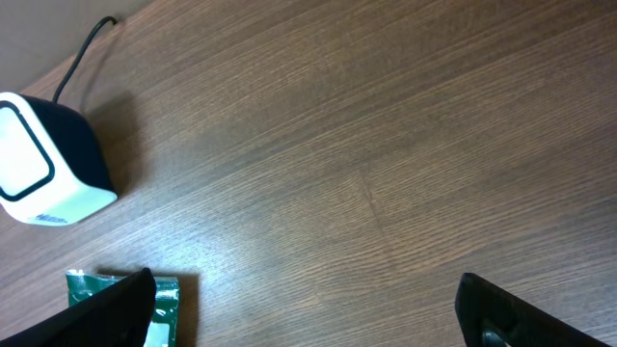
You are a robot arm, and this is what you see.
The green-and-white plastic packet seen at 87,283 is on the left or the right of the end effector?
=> left
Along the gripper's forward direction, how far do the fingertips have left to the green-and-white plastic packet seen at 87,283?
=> ~174 mm
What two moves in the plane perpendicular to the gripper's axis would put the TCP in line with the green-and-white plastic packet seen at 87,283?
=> 231 mm to the left, then 170 mm down
